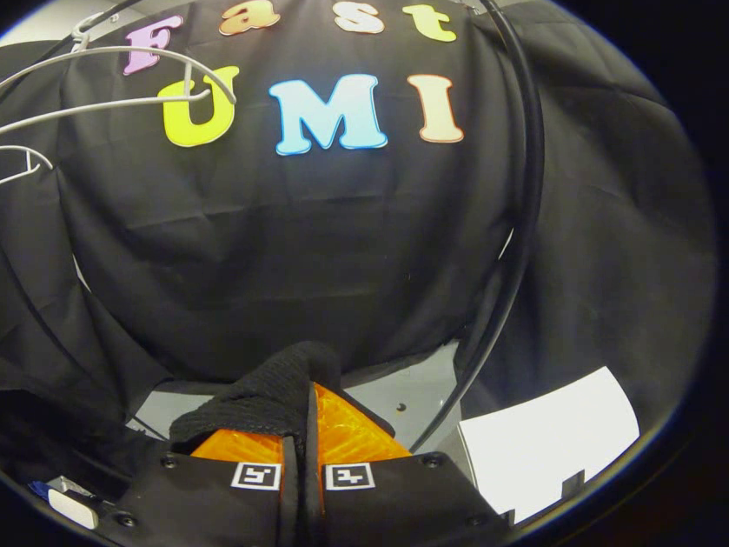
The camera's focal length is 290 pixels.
Input: Depth of the spot at pixel x=440, y=353 from the viewer, in centimeters? Leave out the unit.
Output: 133.7
Input: I want to know how far the spot at pixel x=299, y=424 is from the camera. (Unit: centimeters) Leave out the unit.
Output: 9.3
Input: What distance is the spot at pixel x=183, y=335 from the camera at, in centimeters? Leave out the unit.
Output: 88.3
Input: Checking: how far is the spot at pixel x=507, y=393 from my camera right now, in centimeters? Leave out the unit.
Output: 86.5
Input: Distance from the spot at pixel x=453, y=350 to the spot at pixel x=155, y=378, in centimeters? Leave out the unit.
Output: 147.8
Input: how far between the spot at pixel x=427, y=130 and the spot at pixel x=299, y=424
(Unit: centimeters) Leave out the unit.
Output: 91.3
